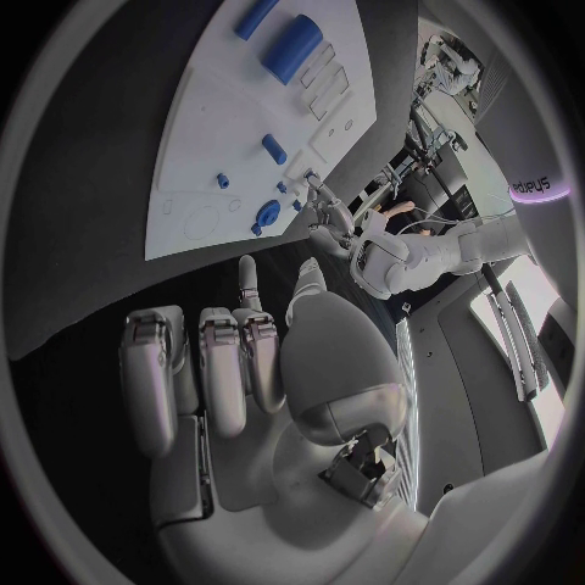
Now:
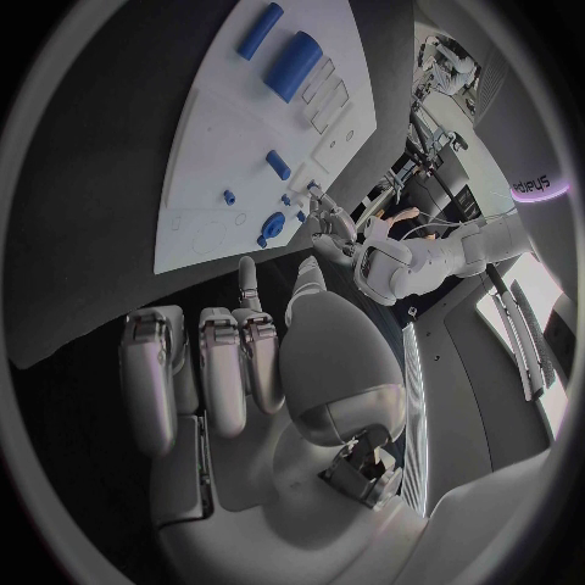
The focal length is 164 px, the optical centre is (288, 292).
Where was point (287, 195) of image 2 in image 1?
[283, 182]
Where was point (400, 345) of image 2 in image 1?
[393, 340]
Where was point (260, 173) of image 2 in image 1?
[255, 158]
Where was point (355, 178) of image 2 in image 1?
[353, 170]
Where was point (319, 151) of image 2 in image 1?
[317, 139]
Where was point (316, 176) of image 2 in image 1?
[313, 164]
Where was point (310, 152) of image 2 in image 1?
[307, 139]
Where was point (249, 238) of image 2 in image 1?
[243, 225]
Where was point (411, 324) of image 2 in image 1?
[404, 320]
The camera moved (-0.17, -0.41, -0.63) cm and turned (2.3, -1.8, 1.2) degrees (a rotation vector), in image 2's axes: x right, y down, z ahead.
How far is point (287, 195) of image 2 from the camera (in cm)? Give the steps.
Same point in image 1: (283, 182)
Lens distortion: too large to triangulate
Depth by eye ≈ 30.8 cm
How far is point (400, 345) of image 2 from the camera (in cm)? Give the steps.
Same point in image 1: (393, 340)
Lens distortion: too large to triangulate
Depth by eye ≈ 240.4 cm
